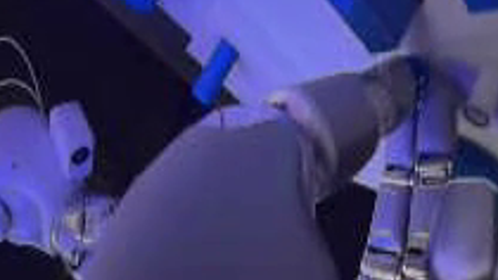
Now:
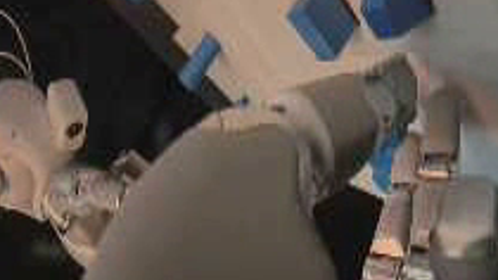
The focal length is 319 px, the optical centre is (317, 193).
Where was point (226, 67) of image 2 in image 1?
[245, 75]
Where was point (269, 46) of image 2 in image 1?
[295, 45]
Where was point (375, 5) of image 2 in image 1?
out of view
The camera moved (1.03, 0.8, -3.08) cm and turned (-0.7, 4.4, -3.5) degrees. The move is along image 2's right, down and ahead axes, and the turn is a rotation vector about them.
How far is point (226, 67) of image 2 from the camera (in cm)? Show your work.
Match in image 1: (245, 75)
Lens distortion: too large to triangulate
Estimated depth ≈ 28.3 cm
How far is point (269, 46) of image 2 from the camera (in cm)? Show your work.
Match in image 1: (295, 45)
Lens distortion: too large to triangulate
Estimated depth ≈ 19.1 cm
